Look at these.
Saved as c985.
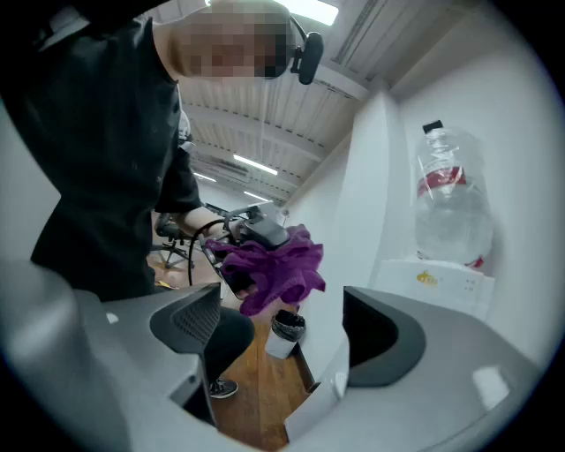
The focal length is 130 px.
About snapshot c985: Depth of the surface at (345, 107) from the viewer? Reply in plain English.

The depth is 1.591 m.

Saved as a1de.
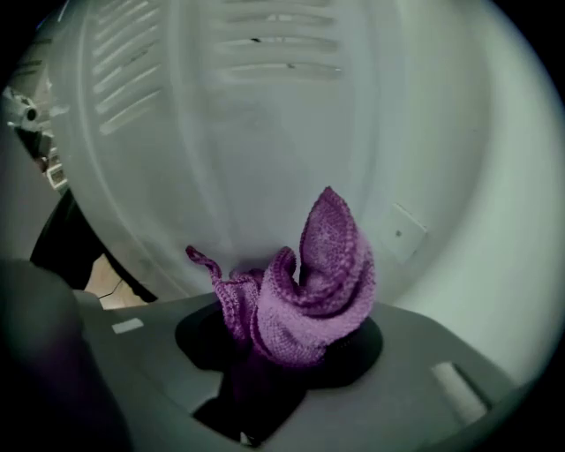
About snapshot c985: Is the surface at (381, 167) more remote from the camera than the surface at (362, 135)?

no

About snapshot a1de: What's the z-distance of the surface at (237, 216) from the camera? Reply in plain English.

The depth is 0.164 m.

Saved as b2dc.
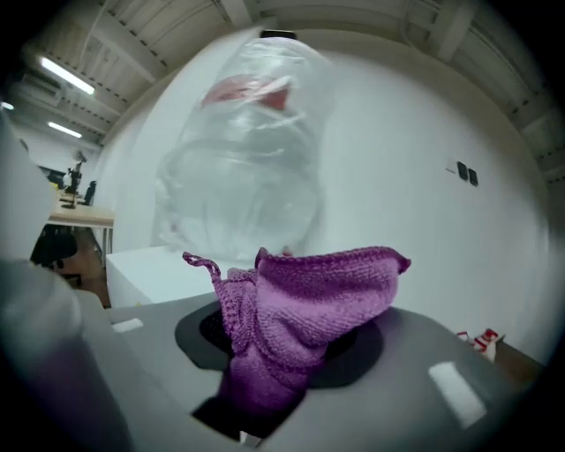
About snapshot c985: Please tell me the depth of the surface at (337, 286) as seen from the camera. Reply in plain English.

0.730 m, roughly.

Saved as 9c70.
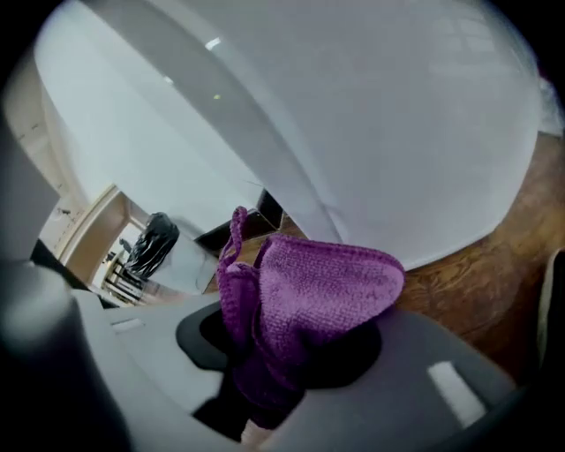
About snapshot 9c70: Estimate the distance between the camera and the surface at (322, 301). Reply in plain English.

Close to 0.066 m.

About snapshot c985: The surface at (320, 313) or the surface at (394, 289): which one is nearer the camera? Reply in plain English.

The surface at (394, 289) is nearer the lens.

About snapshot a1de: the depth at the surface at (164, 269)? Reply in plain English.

It's about 0.164 m away.

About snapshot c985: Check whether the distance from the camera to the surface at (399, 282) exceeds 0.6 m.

no

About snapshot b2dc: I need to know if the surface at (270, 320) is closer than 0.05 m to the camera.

no

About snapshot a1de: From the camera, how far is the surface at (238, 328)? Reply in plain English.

Close to 0.064 m.

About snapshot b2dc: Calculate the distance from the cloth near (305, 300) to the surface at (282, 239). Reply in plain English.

Roughly 0.105 m in a straight line.

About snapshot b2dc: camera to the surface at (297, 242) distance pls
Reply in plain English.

The camera is 0.191 m from the surface at (297, 242).

